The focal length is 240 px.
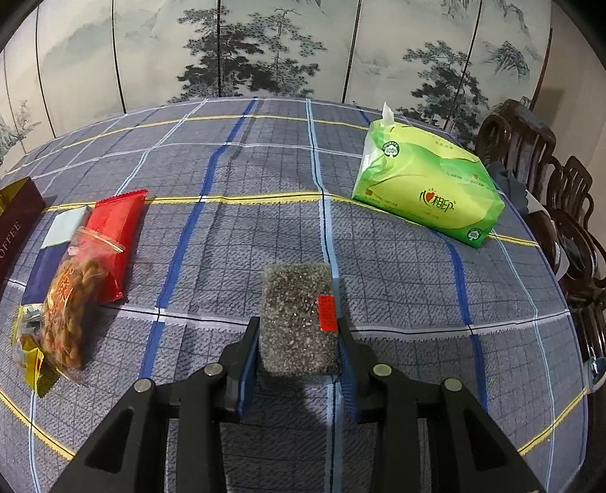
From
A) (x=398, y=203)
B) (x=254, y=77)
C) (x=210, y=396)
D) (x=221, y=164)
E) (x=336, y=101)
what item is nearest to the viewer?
(x=210, y=396)

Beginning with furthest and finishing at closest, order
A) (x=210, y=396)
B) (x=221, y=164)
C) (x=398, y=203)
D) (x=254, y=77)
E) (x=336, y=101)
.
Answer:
1. (x=336, y=101)
2. (x=254, y=77)
3. (x=221, y=164)
4. (x=398, y=203)
5. (x=210, y=396)

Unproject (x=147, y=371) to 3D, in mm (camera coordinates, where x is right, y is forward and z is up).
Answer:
(-84, 97, -66)

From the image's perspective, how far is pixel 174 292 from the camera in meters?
0.131

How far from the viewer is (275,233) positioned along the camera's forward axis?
171 mm

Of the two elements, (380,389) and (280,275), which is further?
(280,275)

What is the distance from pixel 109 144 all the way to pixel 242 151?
0.257 meters

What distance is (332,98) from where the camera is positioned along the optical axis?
2.791 ft

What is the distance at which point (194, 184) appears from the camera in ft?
0.663

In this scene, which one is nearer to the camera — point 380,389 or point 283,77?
point 380,389

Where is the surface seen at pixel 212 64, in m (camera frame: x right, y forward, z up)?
(-0.325, 0.656, 0.682)

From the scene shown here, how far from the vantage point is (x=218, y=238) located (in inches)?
6.42

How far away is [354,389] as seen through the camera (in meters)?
0.068

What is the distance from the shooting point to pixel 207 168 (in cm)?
22.1

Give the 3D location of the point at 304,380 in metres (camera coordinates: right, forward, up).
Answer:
(0.001, 0.093, -0.058)

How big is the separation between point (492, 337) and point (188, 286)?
8.50 inches

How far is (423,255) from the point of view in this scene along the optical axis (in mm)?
167

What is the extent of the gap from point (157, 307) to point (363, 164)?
0.608 ft

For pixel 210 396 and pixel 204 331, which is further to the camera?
pixel 204 331

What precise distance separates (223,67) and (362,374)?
982 millimetres

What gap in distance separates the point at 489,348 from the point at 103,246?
0.911 ft

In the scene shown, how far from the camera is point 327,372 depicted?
0.089 metres
